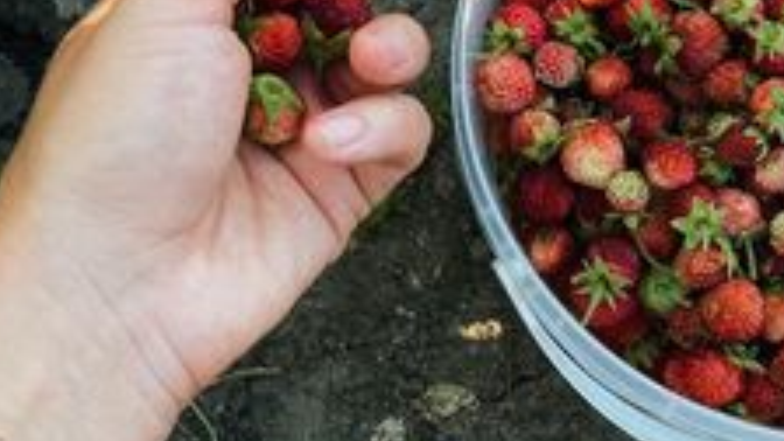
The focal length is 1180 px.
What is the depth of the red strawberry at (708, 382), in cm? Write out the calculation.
Edges: (664, 362), (742, 394)
Actual size: about 2.0 cm
Size in pixels = sqrt((742 - 664)^2 + (394 - 362)^2) = 84 px
Depth = focal length * actual size / size in pixels = 1180 * 2.0 / 84 = 28.1 cm
